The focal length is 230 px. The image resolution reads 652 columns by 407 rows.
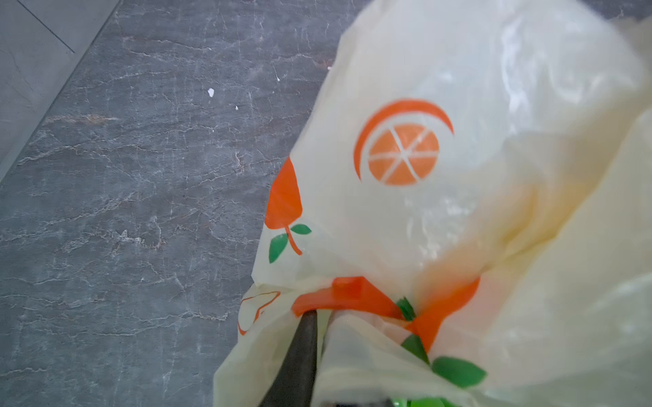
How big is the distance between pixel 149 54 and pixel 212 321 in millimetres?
273

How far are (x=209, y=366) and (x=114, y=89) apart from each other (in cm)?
26.9

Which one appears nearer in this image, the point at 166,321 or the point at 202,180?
the point at 166,321

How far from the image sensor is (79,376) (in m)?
0.163

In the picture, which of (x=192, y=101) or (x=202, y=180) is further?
(x=192, y=101)

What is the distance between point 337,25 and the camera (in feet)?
0.892

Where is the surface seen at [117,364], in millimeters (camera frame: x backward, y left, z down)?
(-166, 152, 116)

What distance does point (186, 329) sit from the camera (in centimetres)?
17.4

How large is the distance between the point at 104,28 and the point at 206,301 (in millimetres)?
318

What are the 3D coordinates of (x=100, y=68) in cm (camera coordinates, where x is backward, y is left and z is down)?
(-24.6, 24.4, -12.8)

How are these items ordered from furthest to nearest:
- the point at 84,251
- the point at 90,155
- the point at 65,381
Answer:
the point at 90,155, the point at 84,251, the point at 65,381

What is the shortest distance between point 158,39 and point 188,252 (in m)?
0.234

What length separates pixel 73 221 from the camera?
0.196 meters

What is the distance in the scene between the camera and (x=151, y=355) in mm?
168

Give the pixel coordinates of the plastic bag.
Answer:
(458,211)

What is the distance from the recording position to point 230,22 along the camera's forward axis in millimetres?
270

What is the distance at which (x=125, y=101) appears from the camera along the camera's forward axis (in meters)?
0.234

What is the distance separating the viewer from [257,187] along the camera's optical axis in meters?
0.209
